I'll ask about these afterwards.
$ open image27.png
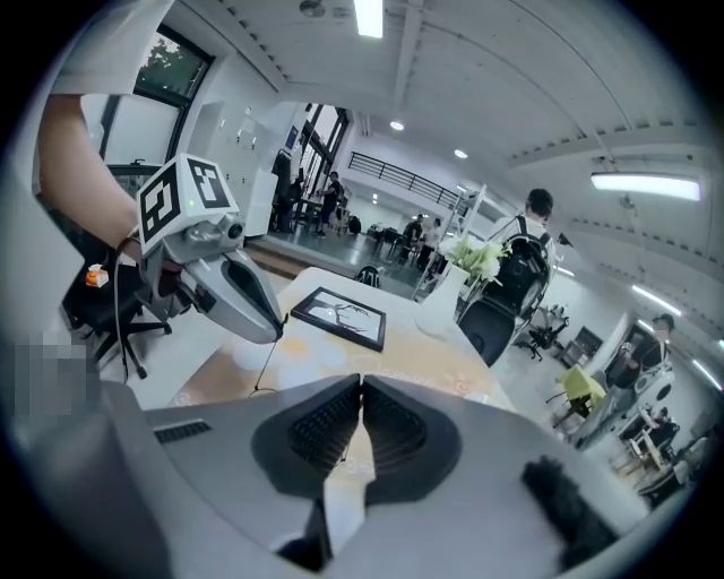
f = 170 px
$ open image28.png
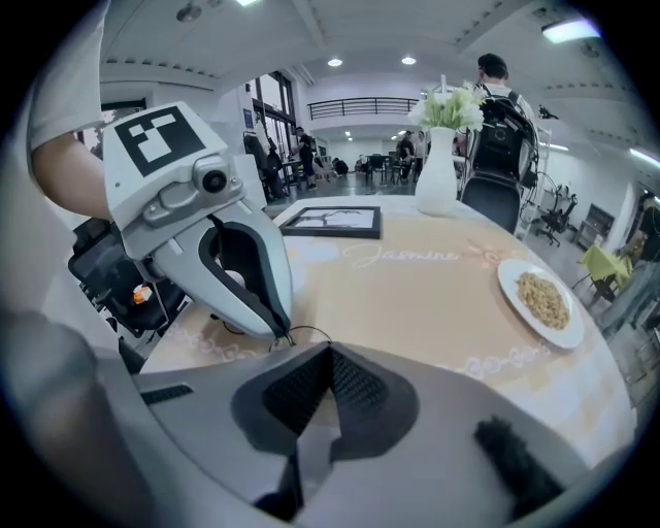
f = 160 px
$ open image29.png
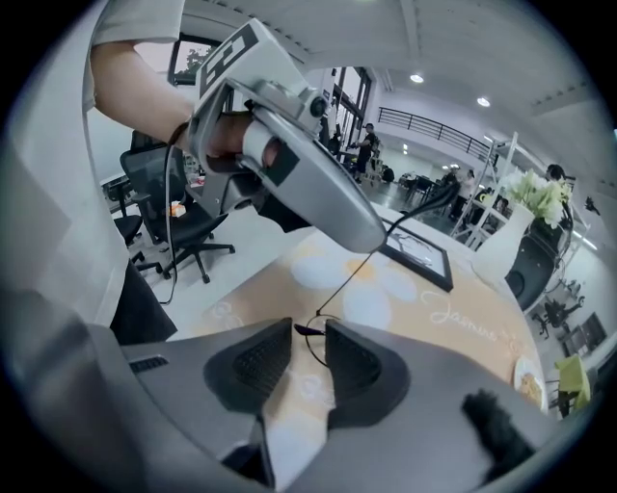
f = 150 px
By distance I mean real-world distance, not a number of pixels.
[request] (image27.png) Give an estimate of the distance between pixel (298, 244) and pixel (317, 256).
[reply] 1.4 feet
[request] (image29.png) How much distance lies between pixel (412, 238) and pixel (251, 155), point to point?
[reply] 1.2 feet
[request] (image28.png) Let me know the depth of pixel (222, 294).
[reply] 0.3 feet
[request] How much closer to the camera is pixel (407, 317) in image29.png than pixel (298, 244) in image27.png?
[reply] 8.3 feet
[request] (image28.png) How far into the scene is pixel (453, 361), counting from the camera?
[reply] 0.3 feet
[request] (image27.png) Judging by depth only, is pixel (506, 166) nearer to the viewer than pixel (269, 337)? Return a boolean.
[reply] false
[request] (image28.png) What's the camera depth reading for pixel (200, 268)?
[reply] 0.3 feet
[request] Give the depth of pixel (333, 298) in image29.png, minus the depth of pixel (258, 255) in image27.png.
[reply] -6.7 feet
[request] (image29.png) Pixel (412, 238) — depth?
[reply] 1.0 feet
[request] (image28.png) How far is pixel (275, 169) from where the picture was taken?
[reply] 8.8 feet
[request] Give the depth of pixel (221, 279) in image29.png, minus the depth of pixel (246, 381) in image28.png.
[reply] 3.1 feet
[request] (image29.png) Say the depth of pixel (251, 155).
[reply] 0.3 feet
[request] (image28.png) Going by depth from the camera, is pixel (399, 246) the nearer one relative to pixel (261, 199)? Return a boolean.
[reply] true
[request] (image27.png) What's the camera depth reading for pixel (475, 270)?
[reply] 1.3 feet
